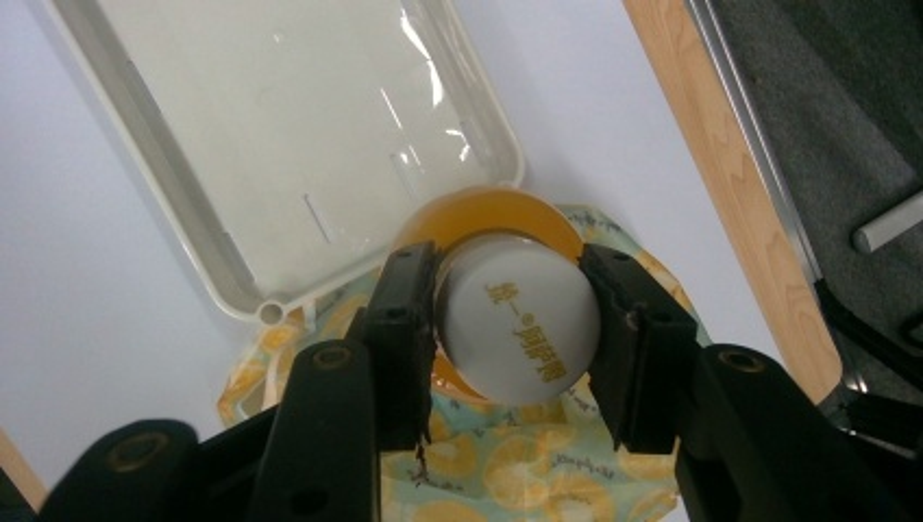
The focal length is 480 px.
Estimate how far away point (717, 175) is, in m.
0.416
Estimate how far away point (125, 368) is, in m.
0.288
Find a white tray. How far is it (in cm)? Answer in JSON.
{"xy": [305, 114], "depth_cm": 30.8}
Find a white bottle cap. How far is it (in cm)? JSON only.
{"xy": [517, 309], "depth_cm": 8.6}
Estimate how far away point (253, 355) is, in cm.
29.4
